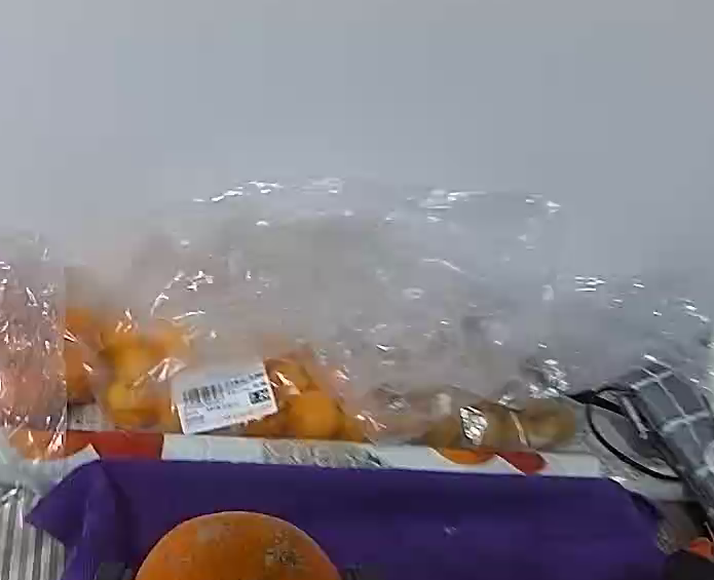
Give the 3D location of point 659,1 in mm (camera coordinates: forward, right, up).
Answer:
(436, 253, 244)

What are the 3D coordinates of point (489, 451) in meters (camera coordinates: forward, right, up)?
(0.404, 0.090, -0.103)

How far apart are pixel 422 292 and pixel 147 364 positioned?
0.185m

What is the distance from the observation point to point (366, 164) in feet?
1.408

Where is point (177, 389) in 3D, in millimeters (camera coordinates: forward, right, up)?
(356, -105, -58)

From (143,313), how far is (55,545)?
147mm

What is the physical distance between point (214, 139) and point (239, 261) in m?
0.083

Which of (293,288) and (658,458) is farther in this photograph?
(658,458)

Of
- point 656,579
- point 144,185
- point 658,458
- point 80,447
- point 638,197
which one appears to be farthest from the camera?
point 638,197

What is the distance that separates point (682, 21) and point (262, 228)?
1.306 feet

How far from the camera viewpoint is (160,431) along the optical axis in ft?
1.126

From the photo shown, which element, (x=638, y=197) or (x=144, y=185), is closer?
(x=144, y=185)

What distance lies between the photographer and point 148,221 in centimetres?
38.7

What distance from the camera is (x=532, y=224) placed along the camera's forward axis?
1.340 ft

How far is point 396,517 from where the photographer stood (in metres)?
0.338

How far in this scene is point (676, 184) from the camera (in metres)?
0.528

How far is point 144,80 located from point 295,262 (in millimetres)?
150

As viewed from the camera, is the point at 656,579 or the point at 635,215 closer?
the point at 656,579

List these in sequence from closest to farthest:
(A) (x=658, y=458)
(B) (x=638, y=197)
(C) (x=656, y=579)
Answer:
(C) (x=656, y=579), (A) (x=658, y=458), (B) (x=638, y=197)

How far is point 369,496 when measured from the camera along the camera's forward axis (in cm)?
33.0

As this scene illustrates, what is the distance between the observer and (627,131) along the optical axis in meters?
0.486

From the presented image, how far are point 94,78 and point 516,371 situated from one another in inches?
12.86

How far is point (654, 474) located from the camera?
0.420 m
